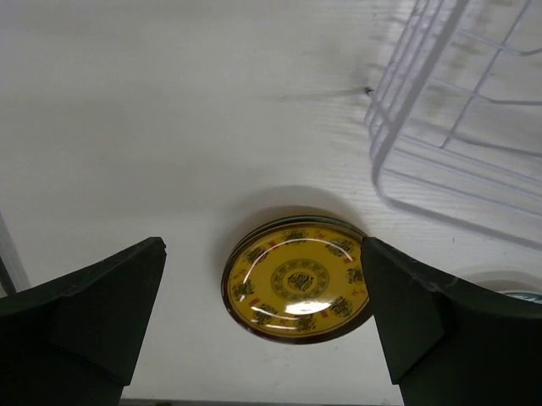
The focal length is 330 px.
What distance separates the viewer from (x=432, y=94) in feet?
0.803

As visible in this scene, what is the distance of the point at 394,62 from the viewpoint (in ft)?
0.767

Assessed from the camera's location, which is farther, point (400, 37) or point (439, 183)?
point (439, 183)

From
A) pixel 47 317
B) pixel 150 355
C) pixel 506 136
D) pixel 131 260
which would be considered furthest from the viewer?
pixel 150 355

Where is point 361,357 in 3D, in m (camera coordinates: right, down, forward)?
(0.106, 0.180, 0.396)

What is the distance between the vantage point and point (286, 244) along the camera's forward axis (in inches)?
11.42

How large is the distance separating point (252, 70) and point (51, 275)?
28.5 centimetres

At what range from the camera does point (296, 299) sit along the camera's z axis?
32.7 centimetres

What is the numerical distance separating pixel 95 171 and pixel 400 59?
25.3cm

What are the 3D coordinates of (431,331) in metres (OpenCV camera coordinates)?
(0.041, 0.032, 0.084)

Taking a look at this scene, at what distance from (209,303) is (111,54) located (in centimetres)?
24.6

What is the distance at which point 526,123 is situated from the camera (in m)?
0.256

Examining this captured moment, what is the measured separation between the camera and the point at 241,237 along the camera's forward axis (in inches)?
12.14

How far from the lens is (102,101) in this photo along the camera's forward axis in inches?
9.72

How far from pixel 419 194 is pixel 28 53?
0.319m

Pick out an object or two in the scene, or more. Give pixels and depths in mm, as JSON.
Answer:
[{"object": "gold plate", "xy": [296, 283], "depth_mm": 316}, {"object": "table", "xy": [128, 127], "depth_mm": 257}]

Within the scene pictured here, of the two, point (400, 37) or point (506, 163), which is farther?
point (506, 163)

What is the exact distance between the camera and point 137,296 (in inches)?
4.82
